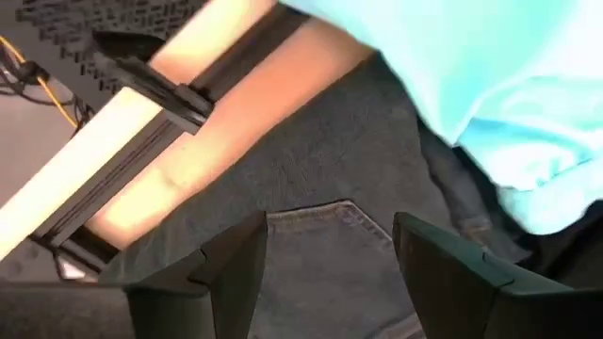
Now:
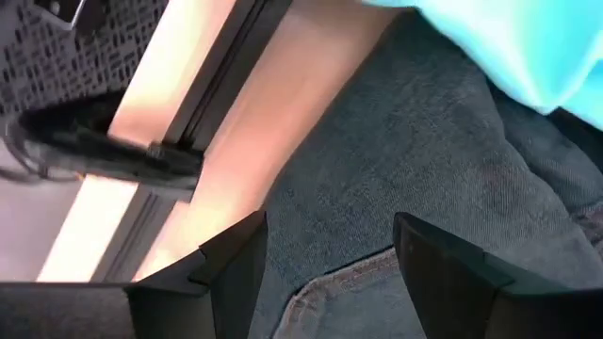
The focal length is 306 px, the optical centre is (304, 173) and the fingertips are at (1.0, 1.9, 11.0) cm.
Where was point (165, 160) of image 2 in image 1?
[187, 99]
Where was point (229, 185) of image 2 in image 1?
[227, 131]
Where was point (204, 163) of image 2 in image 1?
[214, 110]
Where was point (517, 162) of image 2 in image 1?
[424, 170]
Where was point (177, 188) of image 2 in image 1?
[189, 121]
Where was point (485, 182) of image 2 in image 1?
[399, 177]
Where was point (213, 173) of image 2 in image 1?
[218, 119]
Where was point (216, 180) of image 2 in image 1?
[217, 125]
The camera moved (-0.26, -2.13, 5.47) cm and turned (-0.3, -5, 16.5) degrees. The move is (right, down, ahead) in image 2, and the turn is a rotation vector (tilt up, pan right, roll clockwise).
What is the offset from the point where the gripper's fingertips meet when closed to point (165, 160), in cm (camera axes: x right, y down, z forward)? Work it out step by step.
Match in image 1: (187, 99)
Lens distortion: small
Without the rotation = (187, 99) rotated by (0.3, 5, -16.5) degrees = (201, 131)
Disparity in x = 201 − 165 = 36 px
Pixels from centre = 201 − 304 = -103 px
Depth = (focal length × move right − pixels from centre × move ahead) ÷ disparity = (306 × (-0.26) − (-103) × 5.47) ÷ 36 = (-79.56 − (-563.41)) ÷ 36 = 483.85 ÷ 36 = 13.4 cm
Right of the camera = (x − centre x) × depth ÷ focal length = (165 − 304) × 13.4 ÷ 306 = -6.1 cm
Down from the camera = (y − centre y) × depth ÷ focal length = (160 − 173) × 13.4 ÷ 306 = -0.6 cm
Offset = (right, down, depth) − fingertips = (-6.1, -0.6, 13.4) − (1.0, 1.9, 11.0) = (-7.1, -2.5, 2.4) cm
Between the fingers? no
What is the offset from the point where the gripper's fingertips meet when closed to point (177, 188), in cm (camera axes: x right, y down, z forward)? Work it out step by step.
Match in image 1: (189, 121)
Lens distortion: small
Without the rotation = (189, 121) rotated by (0.3, 5, -16.5) degrees = (208, 151)
Disparity in y = 151 − 188 = -37 px
Pixels from centre = 151 − 173 = -22 px
Depth = (focal length × move down − pixels from centre × move ahead) ÷ disparity = (306 × (-2.13) − (-22) × 5.47) ÷ (-37) = (-651.78 − (-120.34)) ÷ (-37) = -531.44 ÷ (-37) = 14.4 cm
Right of the camera = (x − centre x) × depth ÷ focal length = (177 − 304) × 14.4 ÷ 306 = -6.0 cm
Down from the camera = (y − centre y) × depth ÷ focal length = (188 − 173) × 14.4 ÷ 306 = 0.7 cm
Offset = (right, down, depth) − fingertips = (-6.0, 0.7, 14.4) − (1.0, 1.9, 11.0) = (-7.0, -1.2, 3.4) cm
Between the fingers? no
